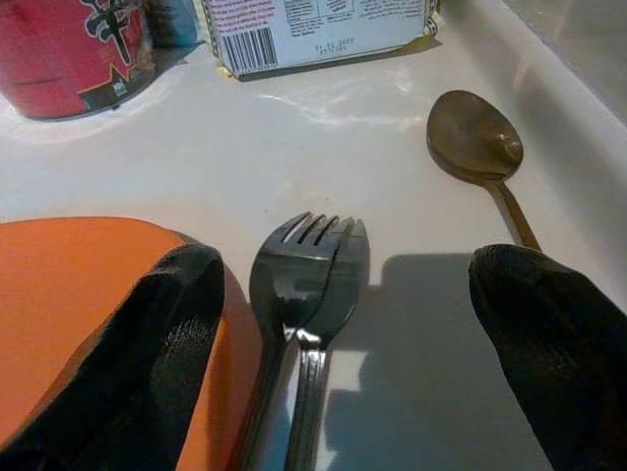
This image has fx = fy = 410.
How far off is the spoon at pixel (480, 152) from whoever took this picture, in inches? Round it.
7 in.

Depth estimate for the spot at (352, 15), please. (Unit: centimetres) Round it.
23 cm.

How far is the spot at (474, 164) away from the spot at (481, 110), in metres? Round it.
0.04 m.

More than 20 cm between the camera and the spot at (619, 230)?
No.

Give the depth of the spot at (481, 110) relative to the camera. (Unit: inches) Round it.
8 in.

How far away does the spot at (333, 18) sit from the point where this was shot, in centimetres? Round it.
23 cm.

